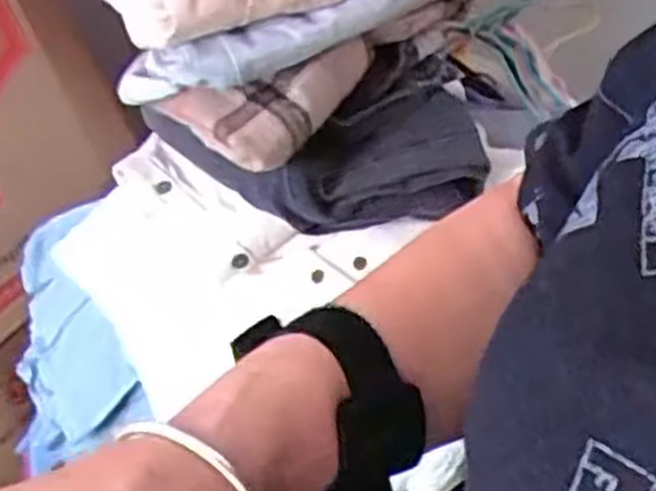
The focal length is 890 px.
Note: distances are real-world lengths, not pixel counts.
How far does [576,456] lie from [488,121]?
628 mm

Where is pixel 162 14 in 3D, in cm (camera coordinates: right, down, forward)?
(-10.9, -15.3, 59.2)

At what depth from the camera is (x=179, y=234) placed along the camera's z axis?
27.70 inches

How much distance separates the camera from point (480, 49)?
885mm

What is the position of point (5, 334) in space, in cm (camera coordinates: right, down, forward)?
(-34.8, 9.6, 100.0)

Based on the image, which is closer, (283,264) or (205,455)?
(205,455)

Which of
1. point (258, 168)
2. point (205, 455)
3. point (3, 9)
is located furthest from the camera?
point (3, 9)

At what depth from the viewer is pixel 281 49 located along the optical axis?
0.589 metres

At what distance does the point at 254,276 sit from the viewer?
2.298 feet

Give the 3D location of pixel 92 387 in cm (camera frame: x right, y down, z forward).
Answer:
(-19.2, 11.6, 75.4)

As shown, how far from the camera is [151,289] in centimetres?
71.8

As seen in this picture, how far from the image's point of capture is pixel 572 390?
0.621 ft

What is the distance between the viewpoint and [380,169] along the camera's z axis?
0.666 meters

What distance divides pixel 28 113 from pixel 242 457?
818 mm

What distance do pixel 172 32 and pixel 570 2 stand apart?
49.4 cm

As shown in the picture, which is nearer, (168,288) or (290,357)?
(290,357)

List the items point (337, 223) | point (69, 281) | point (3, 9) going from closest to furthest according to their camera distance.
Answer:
point (337, 223) → point (69, 281) → point (3, 9)

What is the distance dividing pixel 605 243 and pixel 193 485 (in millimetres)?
127

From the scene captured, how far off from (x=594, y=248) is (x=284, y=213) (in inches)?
18.23

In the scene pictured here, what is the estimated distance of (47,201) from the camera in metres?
1.029

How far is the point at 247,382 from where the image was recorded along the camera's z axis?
0.281 m

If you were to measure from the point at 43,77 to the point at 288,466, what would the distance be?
82.2 centimetres

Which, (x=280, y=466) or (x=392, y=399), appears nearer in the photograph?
(x=280, y=466)
